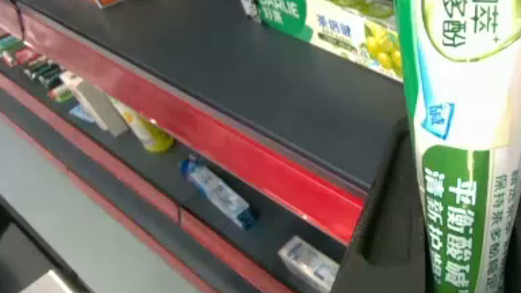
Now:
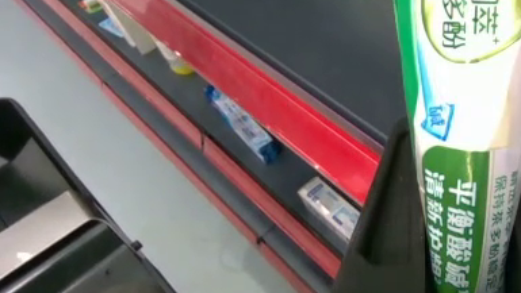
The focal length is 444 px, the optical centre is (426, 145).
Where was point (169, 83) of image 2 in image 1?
[143, 161]
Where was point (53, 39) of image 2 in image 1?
[15, 131]
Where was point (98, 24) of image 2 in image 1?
[68, 112]
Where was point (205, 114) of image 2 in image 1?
[180, 187]
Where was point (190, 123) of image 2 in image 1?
[165, 198]
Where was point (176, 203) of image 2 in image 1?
[149, 284]
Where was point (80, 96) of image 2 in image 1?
[44, 185]
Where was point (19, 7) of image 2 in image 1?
out of view
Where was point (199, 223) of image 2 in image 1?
out of view
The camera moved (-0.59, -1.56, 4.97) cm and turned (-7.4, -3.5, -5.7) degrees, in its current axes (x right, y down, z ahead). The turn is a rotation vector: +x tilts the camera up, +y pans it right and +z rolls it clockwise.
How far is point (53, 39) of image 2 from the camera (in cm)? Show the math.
In image 1: (15, 131)
Lens distortion: small
With the camera's turn undone = (15, 131) rotated by (7.4, 3.5, 5.7) degrees = (62, 37)
Shift in x = 62 − 53 = 9 px, too small to triangulate
Estimated depth ≈ 185.1 cm
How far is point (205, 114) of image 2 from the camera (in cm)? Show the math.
In image 1: (180, 187)
Lens distortion: small
With the camera's turn undone = (180, 187) rotated by (7.4, 3.5, 5.7) degrees = (214, 107)
Shift in x = 214 − 205 = 9 px, too small to triangulate
Estimated depth ≈ 89.5 cm
